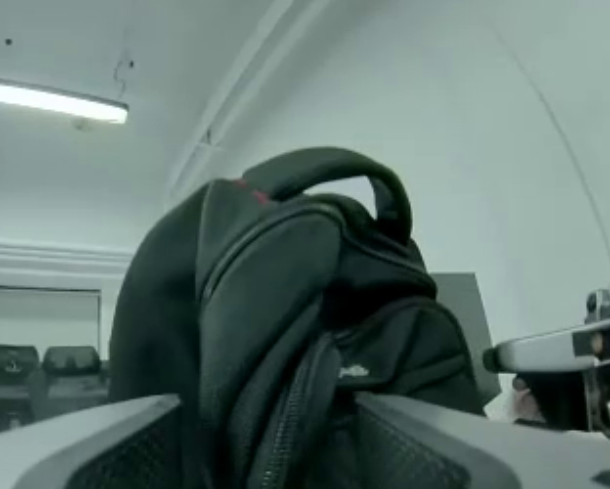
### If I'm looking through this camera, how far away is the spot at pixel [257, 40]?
I'd say 1.56 m.

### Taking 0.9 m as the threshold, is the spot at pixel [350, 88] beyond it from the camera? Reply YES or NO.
YES

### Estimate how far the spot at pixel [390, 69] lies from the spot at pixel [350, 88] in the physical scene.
~0.27 m

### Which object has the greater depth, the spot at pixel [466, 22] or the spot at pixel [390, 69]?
My answer is the spot at pixel [390, 69].

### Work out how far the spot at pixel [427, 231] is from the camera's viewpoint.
Around 1.21 m.

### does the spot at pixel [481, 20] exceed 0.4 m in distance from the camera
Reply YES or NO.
YES

